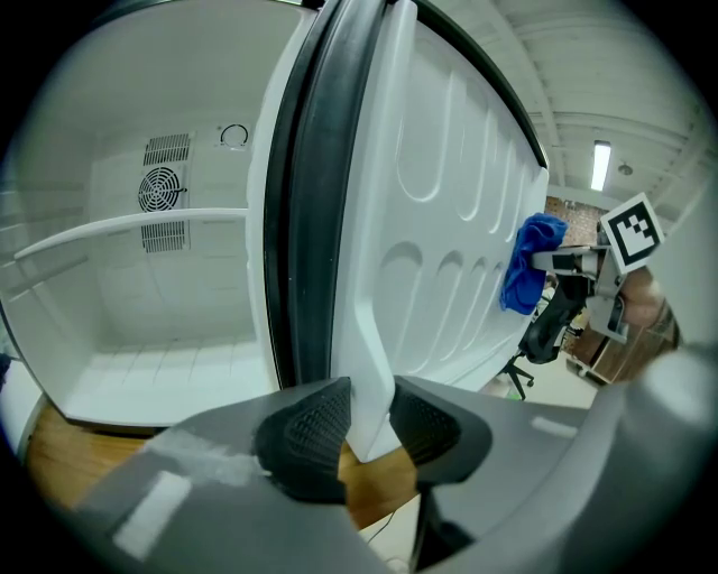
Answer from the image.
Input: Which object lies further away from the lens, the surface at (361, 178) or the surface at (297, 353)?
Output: The surface at (297, 353).
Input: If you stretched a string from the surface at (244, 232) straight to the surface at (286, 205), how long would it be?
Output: 26.2 cm.
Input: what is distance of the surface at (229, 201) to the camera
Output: 21.5 cm.
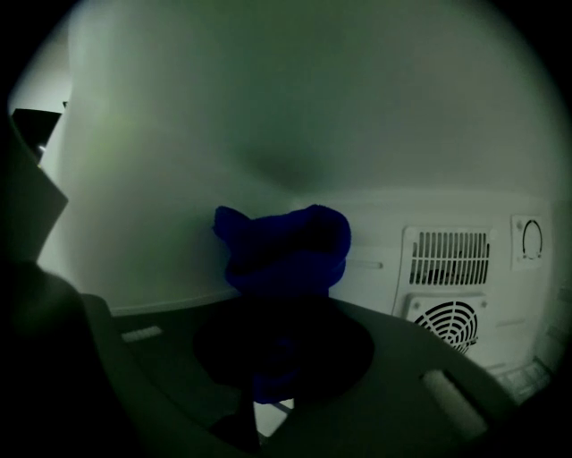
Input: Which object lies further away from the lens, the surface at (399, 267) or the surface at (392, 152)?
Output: The surface at (399, 267).
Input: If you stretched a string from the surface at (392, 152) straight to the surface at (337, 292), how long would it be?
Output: 12.7 cm.
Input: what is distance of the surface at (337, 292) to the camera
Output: 12.3 cm.
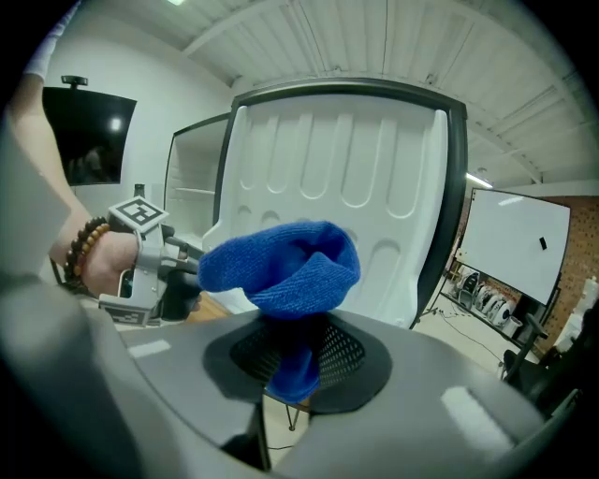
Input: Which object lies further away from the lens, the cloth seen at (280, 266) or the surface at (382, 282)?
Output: The surface at (382, 282).
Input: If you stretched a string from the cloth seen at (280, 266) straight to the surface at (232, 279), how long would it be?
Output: 2.5 cm.
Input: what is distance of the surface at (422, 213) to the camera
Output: 14.4 cm.
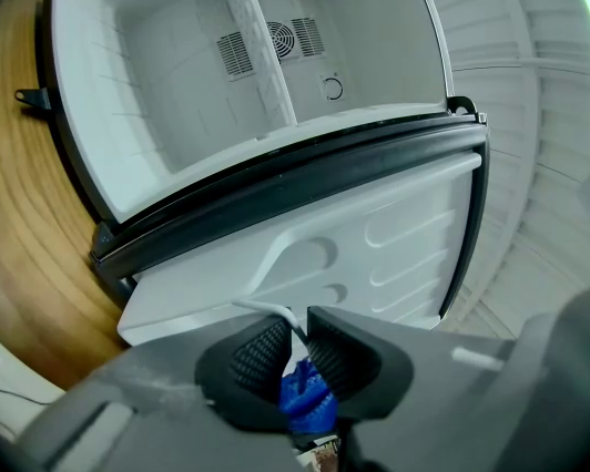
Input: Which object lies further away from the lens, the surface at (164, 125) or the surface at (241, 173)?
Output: The surface at (164, 125).
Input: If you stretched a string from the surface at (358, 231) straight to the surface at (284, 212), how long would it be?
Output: 7.1 cm.
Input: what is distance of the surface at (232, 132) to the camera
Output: 28.4 cm.
